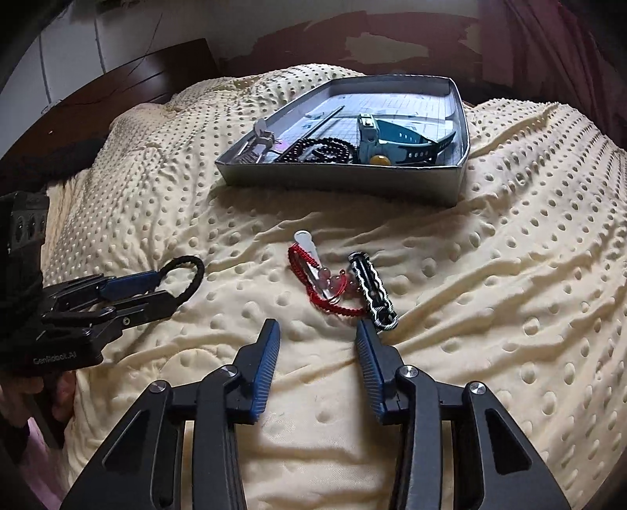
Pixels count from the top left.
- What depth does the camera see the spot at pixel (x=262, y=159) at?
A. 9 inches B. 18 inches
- A.
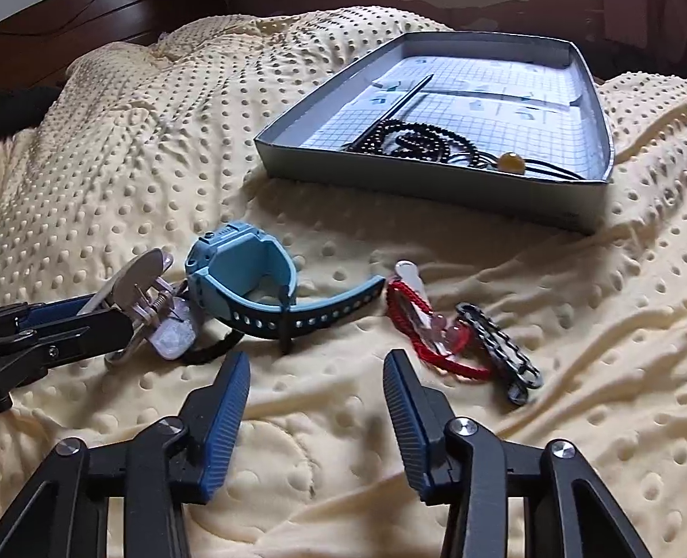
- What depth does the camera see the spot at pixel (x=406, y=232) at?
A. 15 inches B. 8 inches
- B.
